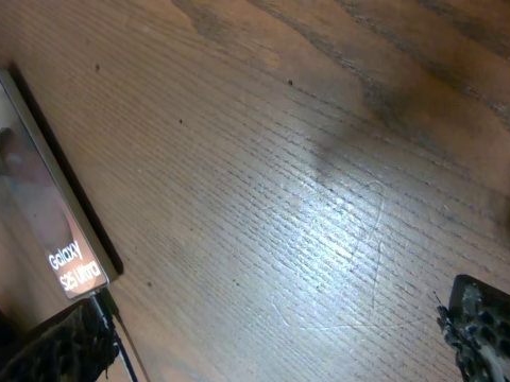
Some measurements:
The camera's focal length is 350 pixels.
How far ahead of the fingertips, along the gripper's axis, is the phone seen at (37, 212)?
15.9 cm

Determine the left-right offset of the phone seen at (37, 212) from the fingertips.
Left by 17.4 cm

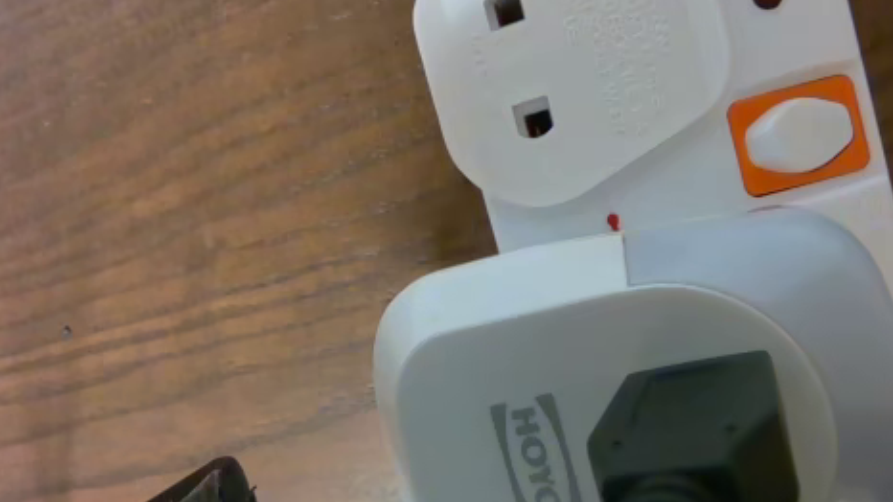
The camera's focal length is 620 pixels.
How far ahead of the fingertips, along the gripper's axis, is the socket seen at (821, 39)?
3.3 cm

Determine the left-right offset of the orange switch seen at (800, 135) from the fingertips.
Right by 4.4 cm

